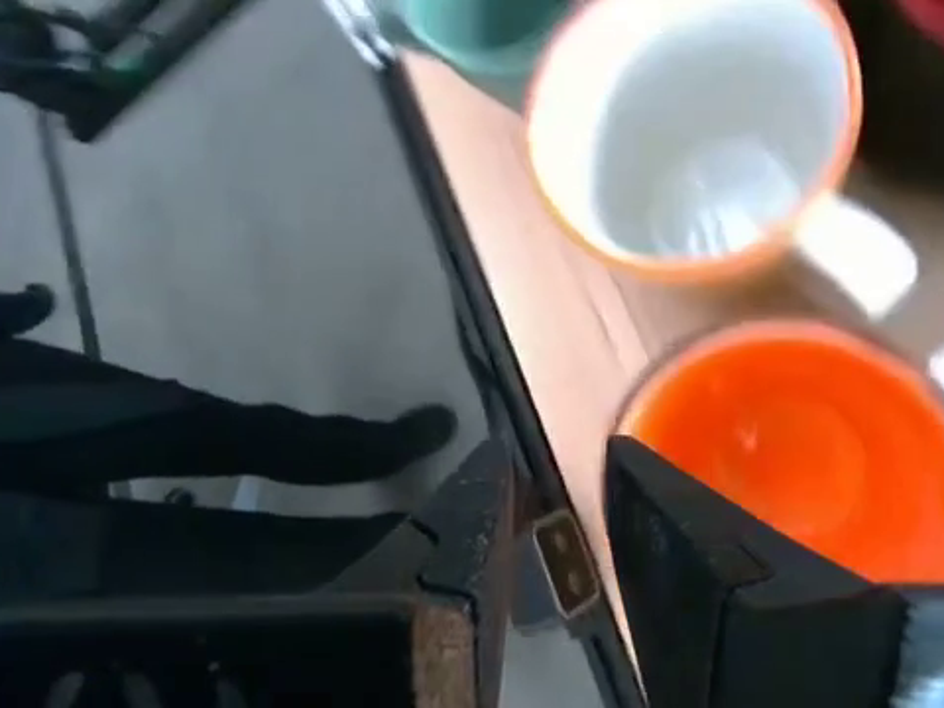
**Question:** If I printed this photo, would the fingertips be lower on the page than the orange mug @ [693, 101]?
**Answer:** Yes.

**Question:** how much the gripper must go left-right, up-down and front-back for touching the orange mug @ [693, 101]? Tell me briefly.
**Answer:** About 0.046 meters to the right, 0.060 meters up and 0.109 meters forward.

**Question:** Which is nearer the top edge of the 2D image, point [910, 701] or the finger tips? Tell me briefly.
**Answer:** The finger tips are closer to the top edge than point [910, 701].

